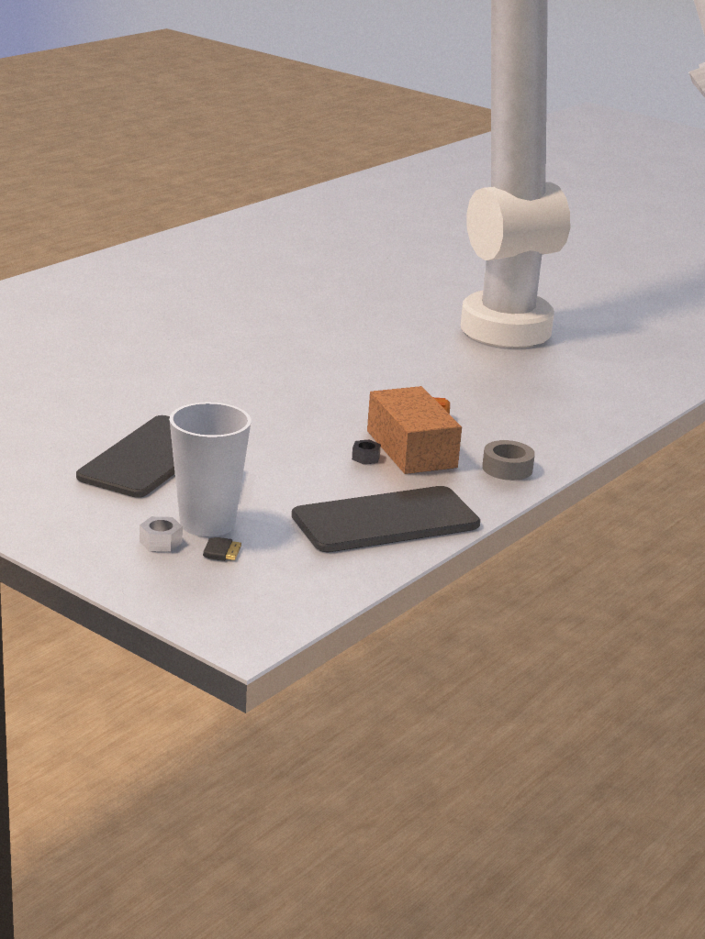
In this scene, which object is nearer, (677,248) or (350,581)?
(350,581)

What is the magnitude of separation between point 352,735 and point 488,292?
1107mm

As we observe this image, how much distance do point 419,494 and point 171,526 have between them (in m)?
0.241

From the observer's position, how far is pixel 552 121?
9.250 ft

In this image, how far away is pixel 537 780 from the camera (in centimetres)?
269.7

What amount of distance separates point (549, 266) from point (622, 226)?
0.223m

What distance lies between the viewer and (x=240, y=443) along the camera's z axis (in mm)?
1417

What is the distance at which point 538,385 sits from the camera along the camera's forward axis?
5.898 ft

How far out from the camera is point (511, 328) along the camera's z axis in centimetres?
187.4

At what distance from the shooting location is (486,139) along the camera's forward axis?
268.7cm

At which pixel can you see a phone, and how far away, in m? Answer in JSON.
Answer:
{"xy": [384, 518], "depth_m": 1.485}

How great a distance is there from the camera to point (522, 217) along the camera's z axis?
5.997ft

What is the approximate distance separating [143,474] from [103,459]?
0.048 m

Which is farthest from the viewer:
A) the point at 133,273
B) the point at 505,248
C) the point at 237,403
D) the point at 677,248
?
the point at 677,248

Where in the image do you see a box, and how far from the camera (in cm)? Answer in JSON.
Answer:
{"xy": [414, 429], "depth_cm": 157.0}

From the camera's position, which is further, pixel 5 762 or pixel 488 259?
pixel 488 259

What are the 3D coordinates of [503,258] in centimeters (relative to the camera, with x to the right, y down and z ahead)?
(17.1, -23.9, 186.4)

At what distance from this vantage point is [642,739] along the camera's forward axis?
281.8 centimetres

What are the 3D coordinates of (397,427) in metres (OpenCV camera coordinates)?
(0.044, -0.040, 1.587)
